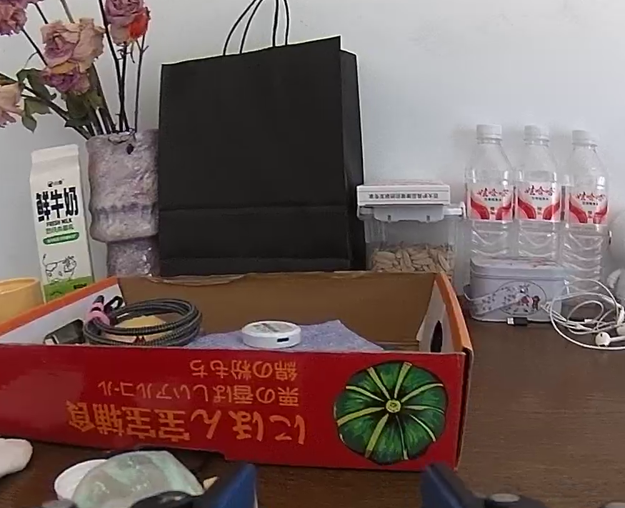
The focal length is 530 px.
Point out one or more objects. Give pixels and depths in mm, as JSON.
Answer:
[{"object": "red box", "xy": [211, 404], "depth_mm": 281}]

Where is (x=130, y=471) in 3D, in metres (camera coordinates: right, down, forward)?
(-0.068, 0.077, 0.175)

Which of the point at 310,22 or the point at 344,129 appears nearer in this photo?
the point at 344,129

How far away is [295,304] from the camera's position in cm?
50.0

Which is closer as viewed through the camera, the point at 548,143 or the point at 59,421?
the point at 59,421

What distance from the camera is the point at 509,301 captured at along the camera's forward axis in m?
0.555

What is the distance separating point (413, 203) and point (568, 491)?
0.362 metres

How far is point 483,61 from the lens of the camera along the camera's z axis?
657mm

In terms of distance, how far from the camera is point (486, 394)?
372 millimetres

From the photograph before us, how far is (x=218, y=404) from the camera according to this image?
280mm

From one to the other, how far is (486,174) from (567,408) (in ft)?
1.228

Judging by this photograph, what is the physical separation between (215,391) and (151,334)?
92mm

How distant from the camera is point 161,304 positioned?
40.8 cm

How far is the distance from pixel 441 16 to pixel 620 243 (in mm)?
380

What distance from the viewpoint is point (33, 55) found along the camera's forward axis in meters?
0.831

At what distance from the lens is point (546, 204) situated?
0.609 m

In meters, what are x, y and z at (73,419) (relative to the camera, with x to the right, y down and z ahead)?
(-0.152, 0.098, 0.300)
